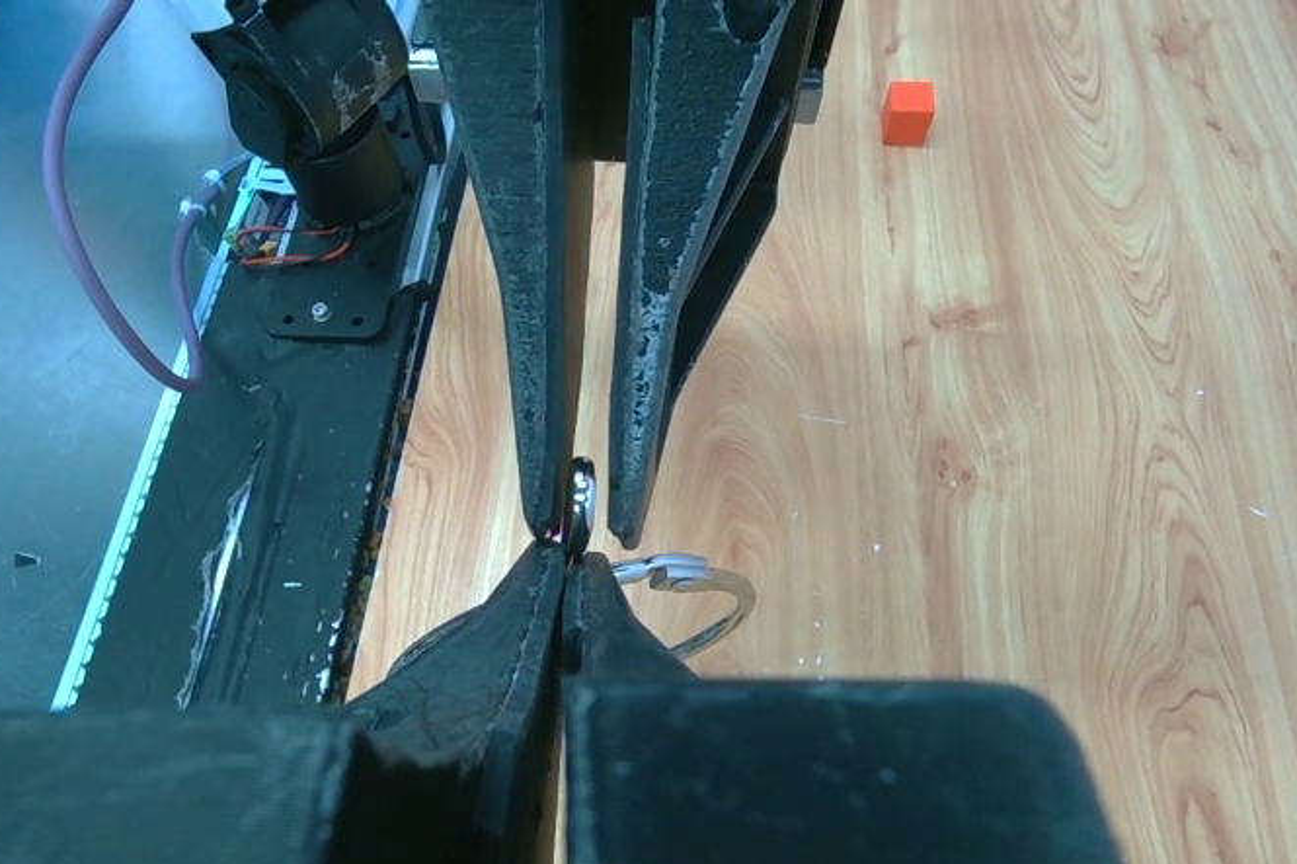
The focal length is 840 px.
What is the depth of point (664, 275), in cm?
11.7
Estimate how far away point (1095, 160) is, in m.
0.480
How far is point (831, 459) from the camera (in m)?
0.411
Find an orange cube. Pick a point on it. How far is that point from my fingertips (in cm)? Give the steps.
Where the fingertips would meet: pixel (568, 565), depth ≈ 14.9 cm
Orange cube: pixel (905, 112), depth ≈ 47.8 cm
Forward = object depth - fingertip depth = 47.8 - 14.9 = 32.9 cm
Right of the fingertips ≈ 18.0 cm
Down from the fingertips ≈ -22.0 cm
Straight-line distance = √(forward² + right² + down²) = √(32.9² + 18.0² + (-22.0)²) = 43.5 cm
